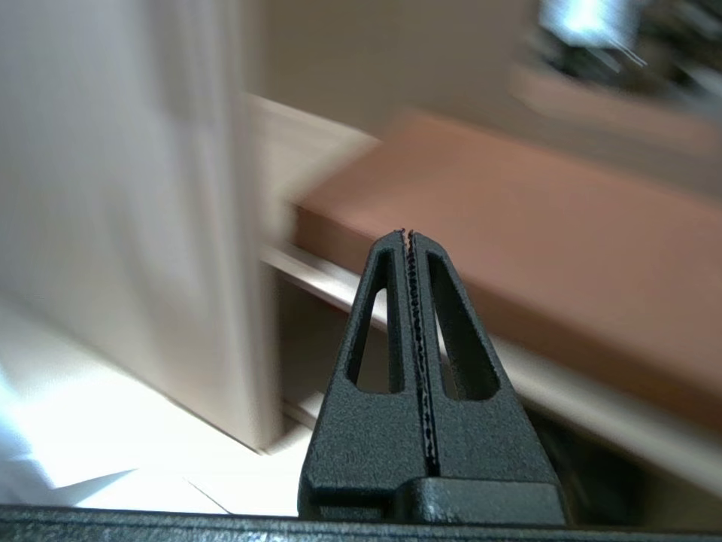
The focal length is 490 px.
[INFO] sensor-to-pixel (545, 201) distance: 30.6 in
[INFO] nearest pick (pixel (682, 518), pixel (456, 93)): pixel (682, 518)
[INFO] 3D dist pixel (26, 225) to pixel (545, 201): 37.7 in
[INFO] more distant: pixel (26, 225) or pixel (247, 103): pixel (26, 225)
[INFO] pixel (521, 75) camera depth: 34.8 in
[INFO] pixel (632, 254) z-depth: 27.0 in
